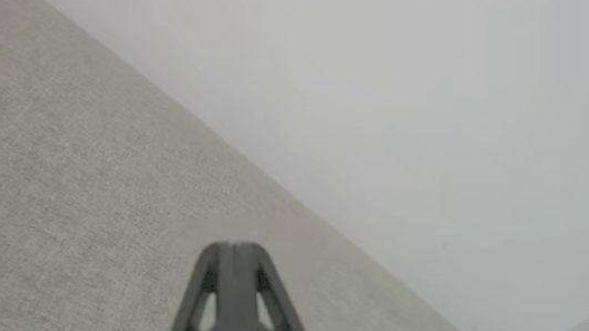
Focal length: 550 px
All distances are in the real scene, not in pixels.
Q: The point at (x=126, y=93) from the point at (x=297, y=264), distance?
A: 0.168 metres
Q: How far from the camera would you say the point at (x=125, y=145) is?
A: 0.327 metres
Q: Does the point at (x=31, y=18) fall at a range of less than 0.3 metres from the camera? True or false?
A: false
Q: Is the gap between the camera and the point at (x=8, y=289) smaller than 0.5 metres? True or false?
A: true
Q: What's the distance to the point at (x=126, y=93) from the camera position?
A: 0.375 metres
